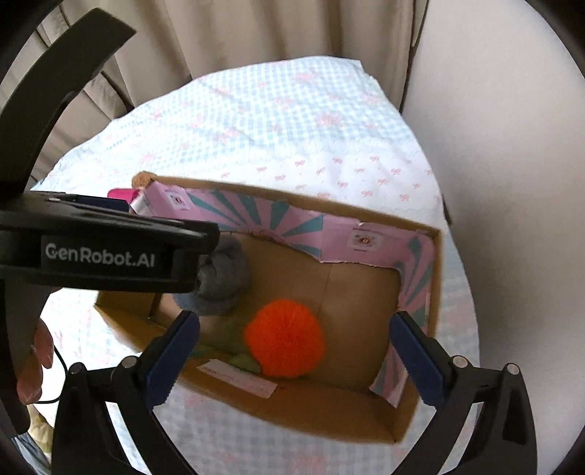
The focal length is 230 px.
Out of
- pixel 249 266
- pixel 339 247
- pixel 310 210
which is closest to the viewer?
pixel 310 210

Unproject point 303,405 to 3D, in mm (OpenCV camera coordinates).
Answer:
(7, 115, 136)

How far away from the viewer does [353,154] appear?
0.31m

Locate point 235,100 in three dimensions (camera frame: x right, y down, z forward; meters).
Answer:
(-0.120, -0.309, 0.390)

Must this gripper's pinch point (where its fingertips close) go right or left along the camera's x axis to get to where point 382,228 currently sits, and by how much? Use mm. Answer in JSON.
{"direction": "right", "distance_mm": 68}

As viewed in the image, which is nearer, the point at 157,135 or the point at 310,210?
the point at 310,210

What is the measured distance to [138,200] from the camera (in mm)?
205

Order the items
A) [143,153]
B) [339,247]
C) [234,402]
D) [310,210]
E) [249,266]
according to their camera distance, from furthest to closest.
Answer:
[143,153]
[249,266]
[339,247]
[310,210]
[234,402]

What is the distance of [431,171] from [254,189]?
10.78 inches

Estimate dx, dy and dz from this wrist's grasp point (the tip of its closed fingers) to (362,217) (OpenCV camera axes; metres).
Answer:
(0.051, -0.060, 0.035)

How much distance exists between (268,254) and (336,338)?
4.64 inches

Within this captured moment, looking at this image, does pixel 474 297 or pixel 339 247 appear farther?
pixel 474 297

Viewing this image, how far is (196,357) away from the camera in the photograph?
0.17 meters

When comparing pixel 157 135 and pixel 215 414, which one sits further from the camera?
pixel 157 135

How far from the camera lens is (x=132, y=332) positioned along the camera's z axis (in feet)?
0.50

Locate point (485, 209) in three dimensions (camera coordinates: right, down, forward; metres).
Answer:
(0.350, -0.070, 0.297)

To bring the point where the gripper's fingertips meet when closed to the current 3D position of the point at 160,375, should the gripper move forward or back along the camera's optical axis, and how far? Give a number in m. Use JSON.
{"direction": "back", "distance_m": 0.067}

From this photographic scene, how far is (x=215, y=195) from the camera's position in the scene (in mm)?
200

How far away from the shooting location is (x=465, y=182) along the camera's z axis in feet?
1.15

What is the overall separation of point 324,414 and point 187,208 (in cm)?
24.5

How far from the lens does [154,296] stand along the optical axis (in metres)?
0.25

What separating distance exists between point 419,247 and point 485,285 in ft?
0.96

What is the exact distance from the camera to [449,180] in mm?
412

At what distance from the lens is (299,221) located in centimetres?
19.5

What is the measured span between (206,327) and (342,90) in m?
0.48

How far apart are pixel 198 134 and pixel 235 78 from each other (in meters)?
0.18

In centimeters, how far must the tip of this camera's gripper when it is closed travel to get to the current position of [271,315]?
6.0
